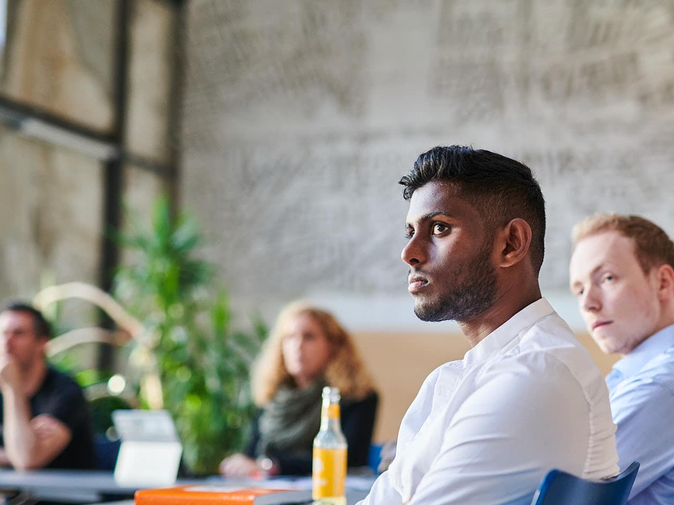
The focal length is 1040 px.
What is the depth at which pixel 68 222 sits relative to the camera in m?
7.63

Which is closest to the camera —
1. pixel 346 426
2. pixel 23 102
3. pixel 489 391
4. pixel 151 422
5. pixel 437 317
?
pixel 489 391

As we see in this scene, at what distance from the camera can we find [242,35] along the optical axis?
8.46 meters

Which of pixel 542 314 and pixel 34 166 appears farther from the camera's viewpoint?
pixel 34 166

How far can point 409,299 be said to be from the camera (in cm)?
748

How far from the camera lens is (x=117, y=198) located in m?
8.00

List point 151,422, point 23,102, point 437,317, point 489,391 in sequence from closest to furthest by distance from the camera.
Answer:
point 489,391 < point 437,317 < point 151,422 < point 23,102

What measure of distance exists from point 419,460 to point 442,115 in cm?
661

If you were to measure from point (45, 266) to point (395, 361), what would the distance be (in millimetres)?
2536

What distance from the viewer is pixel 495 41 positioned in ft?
25.3

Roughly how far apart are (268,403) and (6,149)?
12.8 ft

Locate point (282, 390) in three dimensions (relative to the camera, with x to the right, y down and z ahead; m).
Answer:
(-0.21, 0.54, 4.07)

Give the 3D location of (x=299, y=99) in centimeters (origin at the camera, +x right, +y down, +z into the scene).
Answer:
(-29, -119, 821)

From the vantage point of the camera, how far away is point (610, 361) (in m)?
6.14

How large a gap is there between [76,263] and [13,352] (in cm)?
397

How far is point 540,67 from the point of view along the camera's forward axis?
7.55 m

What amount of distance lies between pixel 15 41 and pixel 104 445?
13.3ft

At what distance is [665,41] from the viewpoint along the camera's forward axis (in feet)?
23.7

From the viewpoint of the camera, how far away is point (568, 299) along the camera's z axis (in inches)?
283

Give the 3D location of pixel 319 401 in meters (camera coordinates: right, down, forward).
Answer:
(-0.07, 0.55, 3.87)

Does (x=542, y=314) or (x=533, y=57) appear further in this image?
(x=533, y=57)

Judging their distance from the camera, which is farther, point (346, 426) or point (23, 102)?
point (23, 102)

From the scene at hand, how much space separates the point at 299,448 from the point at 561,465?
2.68 m
